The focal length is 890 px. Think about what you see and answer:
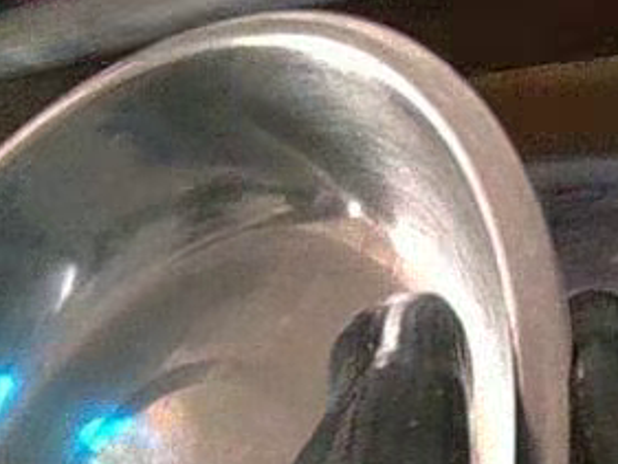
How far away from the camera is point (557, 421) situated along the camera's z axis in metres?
0.074

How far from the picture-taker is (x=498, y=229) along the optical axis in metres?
0.091

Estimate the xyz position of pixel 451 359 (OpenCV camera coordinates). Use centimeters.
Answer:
(1.3, 1.1, 7.8)

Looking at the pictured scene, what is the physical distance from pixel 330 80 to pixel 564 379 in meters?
0.072

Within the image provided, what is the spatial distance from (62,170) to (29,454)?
0.180ft

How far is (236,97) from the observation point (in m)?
0.158

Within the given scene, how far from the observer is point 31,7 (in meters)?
0.894

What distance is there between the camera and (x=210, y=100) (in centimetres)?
16.2

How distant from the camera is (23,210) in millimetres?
182

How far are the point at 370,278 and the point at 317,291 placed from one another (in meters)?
0.012

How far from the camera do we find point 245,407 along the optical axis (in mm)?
156

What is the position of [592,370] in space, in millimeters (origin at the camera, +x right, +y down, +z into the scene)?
(24, 12, 73)

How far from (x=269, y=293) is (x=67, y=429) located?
5.0cm

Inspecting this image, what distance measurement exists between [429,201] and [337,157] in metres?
0.028

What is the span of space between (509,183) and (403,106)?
0.088ft

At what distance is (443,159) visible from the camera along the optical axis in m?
0.110

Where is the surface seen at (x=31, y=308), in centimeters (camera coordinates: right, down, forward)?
(-5.3, 1.5, 18.4)

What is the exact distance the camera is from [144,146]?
17.4 cm
